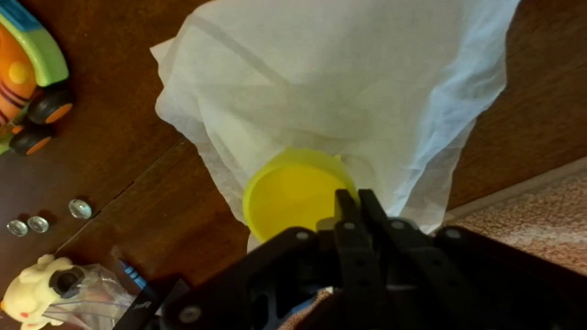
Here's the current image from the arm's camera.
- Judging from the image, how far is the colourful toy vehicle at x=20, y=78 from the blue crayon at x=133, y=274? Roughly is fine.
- 22cm.
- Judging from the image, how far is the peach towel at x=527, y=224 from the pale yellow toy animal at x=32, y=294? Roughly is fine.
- 42cm.
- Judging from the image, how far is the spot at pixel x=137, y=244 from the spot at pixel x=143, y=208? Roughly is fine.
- 5cm.
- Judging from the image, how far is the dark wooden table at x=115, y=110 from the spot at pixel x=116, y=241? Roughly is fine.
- 15cm.
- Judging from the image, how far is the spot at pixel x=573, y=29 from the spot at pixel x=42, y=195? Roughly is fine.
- 41cm.
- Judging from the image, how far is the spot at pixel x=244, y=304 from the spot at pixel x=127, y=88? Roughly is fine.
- 19cm.
